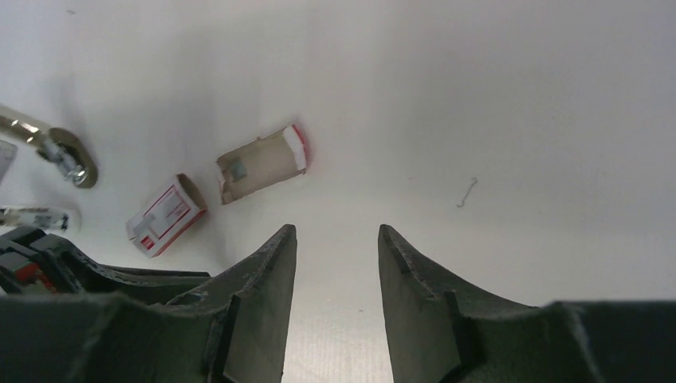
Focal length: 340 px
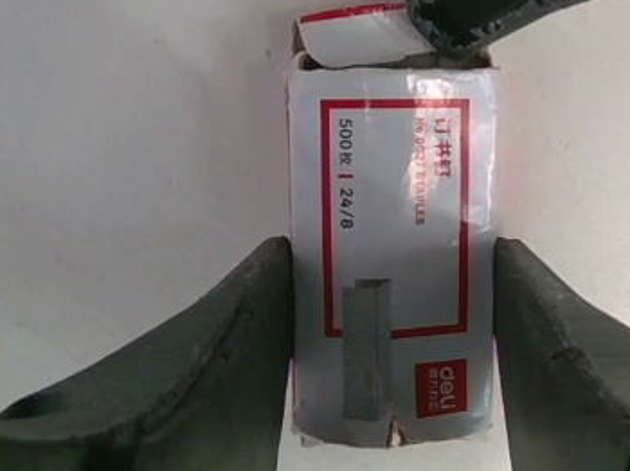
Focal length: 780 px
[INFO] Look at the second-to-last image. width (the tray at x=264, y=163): 0.039 m
